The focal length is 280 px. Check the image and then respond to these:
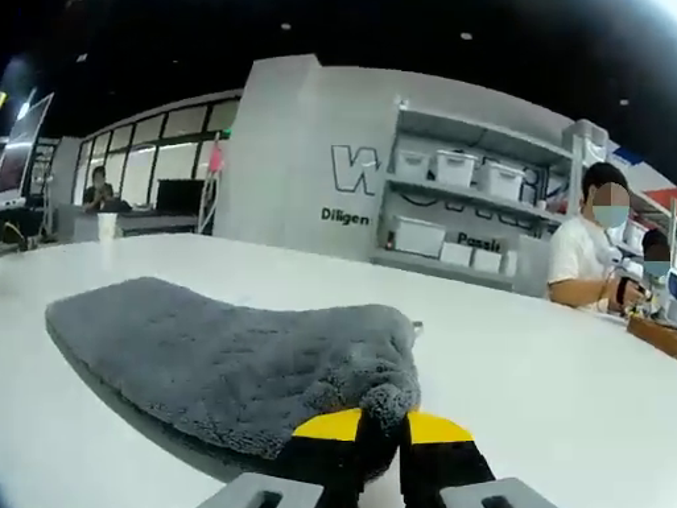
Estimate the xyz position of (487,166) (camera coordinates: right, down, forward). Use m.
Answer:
(1.072, -0.677, 1.787)

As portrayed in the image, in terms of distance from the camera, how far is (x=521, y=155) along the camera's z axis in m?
2.038

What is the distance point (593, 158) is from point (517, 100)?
1069 millimetres

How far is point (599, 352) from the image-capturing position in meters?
0.299

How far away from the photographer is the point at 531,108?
216.0 centimetres

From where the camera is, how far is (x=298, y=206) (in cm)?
270.1

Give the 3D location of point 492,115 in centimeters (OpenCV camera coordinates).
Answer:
(148.2, -145.8, 225.5)

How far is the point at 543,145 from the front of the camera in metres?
1.645

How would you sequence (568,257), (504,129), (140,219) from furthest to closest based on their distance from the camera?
(140,219)
(504,129)
(568,257)

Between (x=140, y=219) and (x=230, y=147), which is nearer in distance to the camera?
(x=140, y=219)

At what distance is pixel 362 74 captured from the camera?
97.84 inches

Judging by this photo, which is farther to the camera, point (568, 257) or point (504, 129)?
point (504, 129)

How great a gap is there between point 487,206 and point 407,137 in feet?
3.237

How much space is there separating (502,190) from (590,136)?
116.1cm

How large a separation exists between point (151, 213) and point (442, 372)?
304.1 cm

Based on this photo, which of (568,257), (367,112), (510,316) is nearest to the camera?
(510,316)

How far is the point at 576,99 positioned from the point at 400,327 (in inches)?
131.37

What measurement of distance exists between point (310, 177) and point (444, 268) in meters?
1.528

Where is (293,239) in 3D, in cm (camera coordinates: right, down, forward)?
(-44.4, -14.7, 274.4)

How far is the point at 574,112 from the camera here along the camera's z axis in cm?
195.2

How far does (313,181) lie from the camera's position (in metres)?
2.659

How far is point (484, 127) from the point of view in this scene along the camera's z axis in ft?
5.732
